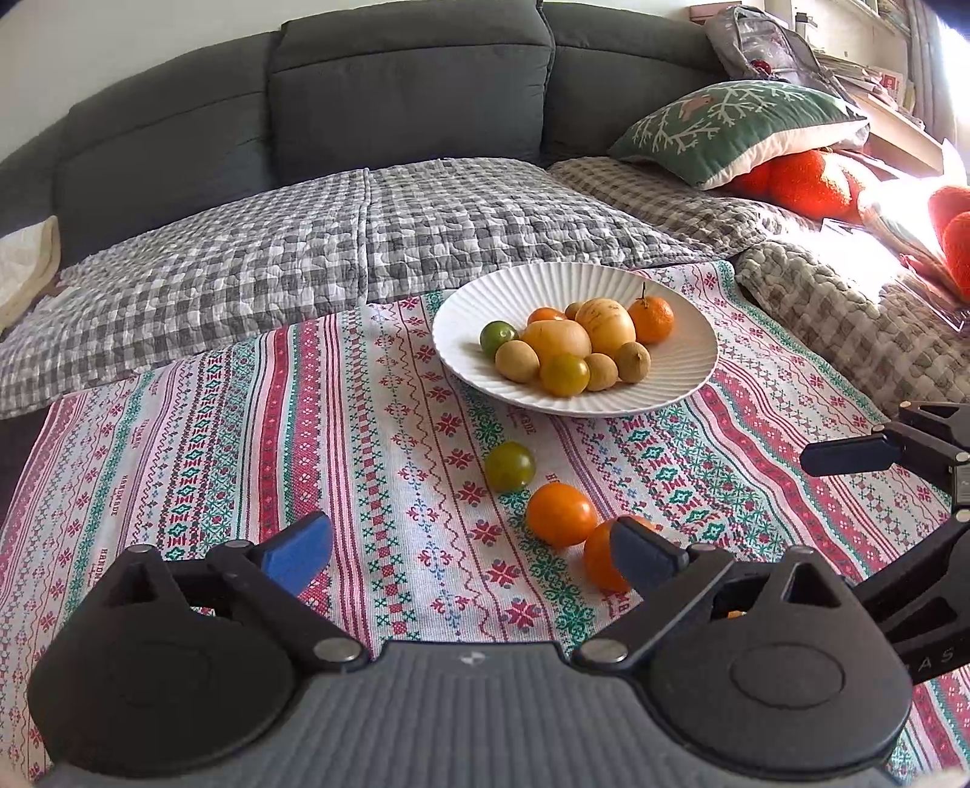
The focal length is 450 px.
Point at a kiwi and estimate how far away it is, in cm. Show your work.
Location: (516, 362)
Endpoints: (500, 345), (533, 378)
Size in the image = sqrt((533 - 500)**2 + (378 - 345)**2) = 47 px
True size ~ 3.0 cm
Depth = focal length * true size / size in the image = 450 * 3.0 / 47 = 28.7 cm
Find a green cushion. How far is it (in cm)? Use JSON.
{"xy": [722, 130], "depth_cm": 46.0}
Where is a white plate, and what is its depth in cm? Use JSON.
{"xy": [685, 359], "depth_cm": 29.6}
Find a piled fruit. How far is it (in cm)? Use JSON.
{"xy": [591, 346], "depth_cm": 30.5}
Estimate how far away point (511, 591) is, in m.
0.208
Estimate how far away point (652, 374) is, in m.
0.300
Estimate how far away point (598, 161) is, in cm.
77.2
